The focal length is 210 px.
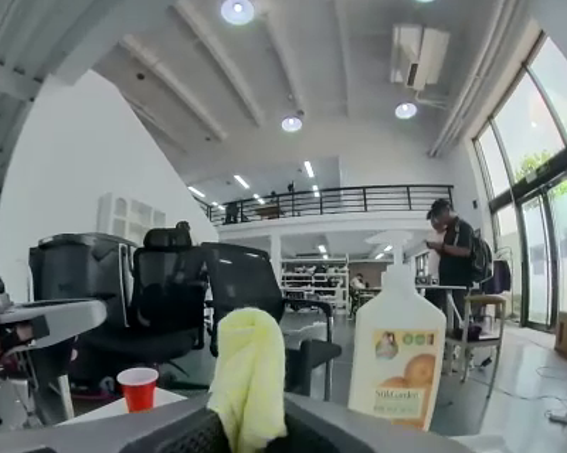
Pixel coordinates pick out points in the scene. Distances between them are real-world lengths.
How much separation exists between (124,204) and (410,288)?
307.9 cm

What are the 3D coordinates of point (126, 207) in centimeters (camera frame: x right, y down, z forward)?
(-200.6, -35.1, 240.9)

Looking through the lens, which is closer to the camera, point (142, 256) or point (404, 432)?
point (404, 432)

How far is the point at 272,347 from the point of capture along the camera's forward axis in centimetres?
8.7

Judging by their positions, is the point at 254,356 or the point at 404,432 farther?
the point at 254,356

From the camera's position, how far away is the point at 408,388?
0.542 ft

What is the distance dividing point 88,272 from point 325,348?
136.8 cm

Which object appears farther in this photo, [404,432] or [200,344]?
[200,344]

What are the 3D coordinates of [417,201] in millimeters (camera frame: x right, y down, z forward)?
(3565, -796, 5487)

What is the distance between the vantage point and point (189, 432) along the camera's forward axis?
0.04m

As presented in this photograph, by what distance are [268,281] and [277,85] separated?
535.2cm

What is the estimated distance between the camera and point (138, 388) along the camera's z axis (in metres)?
0.23

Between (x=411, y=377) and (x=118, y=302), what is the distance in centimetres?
148.6

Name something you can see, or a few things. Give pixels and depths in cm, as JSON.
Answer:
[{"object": "cloth", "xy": [247, 382], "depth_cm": 7.5}]

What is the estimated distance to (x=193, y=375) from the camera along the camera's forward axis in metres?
1.01

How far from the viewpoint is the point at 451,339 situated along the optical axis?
1.07 meters

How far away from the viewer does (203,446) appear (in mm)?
48

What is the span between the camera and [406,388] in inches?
6.54
